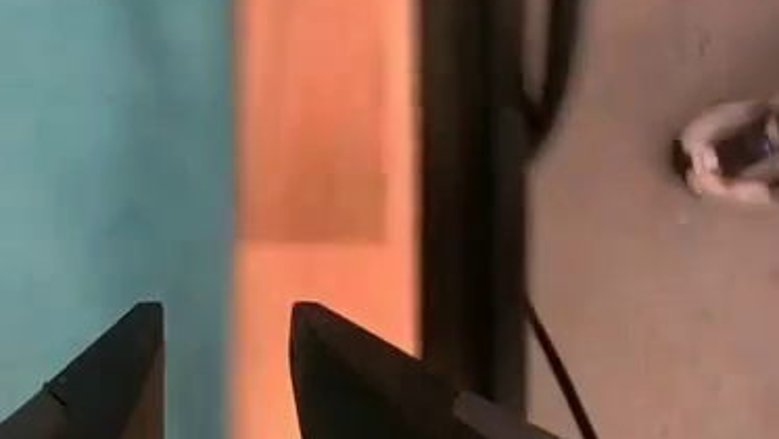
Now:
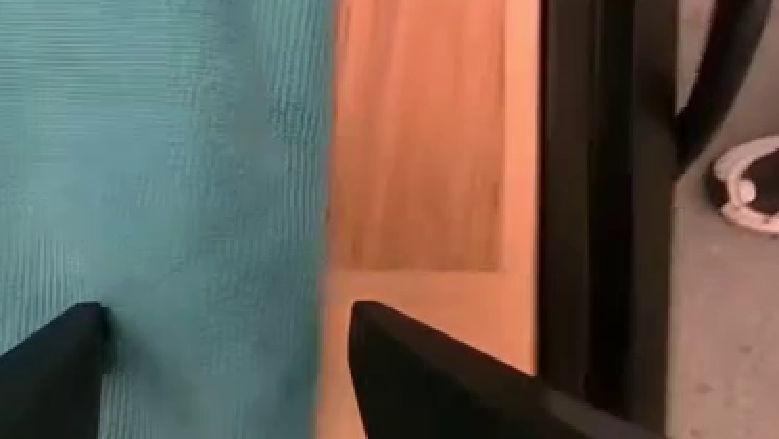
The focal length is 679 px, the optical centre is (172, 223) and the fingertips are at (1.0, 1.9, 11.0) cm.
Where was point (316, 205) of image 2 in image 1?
[228, 201]
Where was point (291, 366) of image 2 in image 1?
[208, 332]
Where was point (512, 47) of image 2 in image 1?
[391, 55]
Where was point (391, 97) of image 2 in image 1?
[290, 95]
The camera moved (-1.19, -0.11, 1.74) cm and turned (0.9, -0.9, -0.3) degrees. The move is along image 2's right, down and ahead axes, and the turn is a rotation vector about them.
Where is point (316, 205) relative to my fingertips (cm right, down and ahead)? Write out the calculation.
In image 1: (228, 201)
Lens distortion: small
Corrected for the turn = (228, 201) rotated by (-0.9, 0.9, 0.3) degrees = (239, 212)
Shift in x = 239 - 316 = -77 px
Pixels from centre = 239 - 172 = 67 px
Depth = (focal length · move right - pixels from centre · move ahead) / shift = (679 · (-1.19) - 67 · 1.74) / (-77) = (-808.01 - 116.58) / (-77) = -924.59 / (-77) = 12.0 cm
Right of the camera = (x - centre x) · depth / focal length = (316 - 172) · 12.0 / 679 = 2.5 cm
Down from the camera = (y - centre y) · depth / focal length = (205 - 223) · 12.0 / 679 = -0.3 cm
Offset = (right, down, depth) - fingertips = (2.5, -0.3, 12.0) - (1.0, 1.9, 11.0) = (1.5, -2.2, 1.0) cm
Would the fingertips close on that exact spot? no
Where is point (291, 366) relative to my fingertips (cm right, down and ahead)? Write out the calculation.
In image 1: (208, 332)
Lens distortion: small
Corrected for the turn = (208, 332) rotated by (-0.9, 0.9, 0.3) degrees = (218, 343)
Shift in x = 218 - 291 = -73 px
Pixels from centre = 218 - 172 = 46 px
Depth = (focal length · move right - pixels from centre · move ahead) / shift = (679 · (-1.19) - 46 · 1.74) / (-73) = (-808.01 - 80.04) / (-73) = -888.05 / (-73) = 12.2 cm
Right of the camera = (x - centre x) · depth / focal length = (291 - 172) · 12.2 / 679 = 2.1 cm
Down from the camera = (y - centre y) · depth / focal length = (366 - 223) · 12.2 / 679 = 2.6 cm
Offset = (right, down, depth) - fingertips = (2.1, 2.6, 12.2) - (1.0, 1.9, 11.0) = (1.1, 0.7, 1.2) cm
Would the fingertips close on that exact spot? maybe
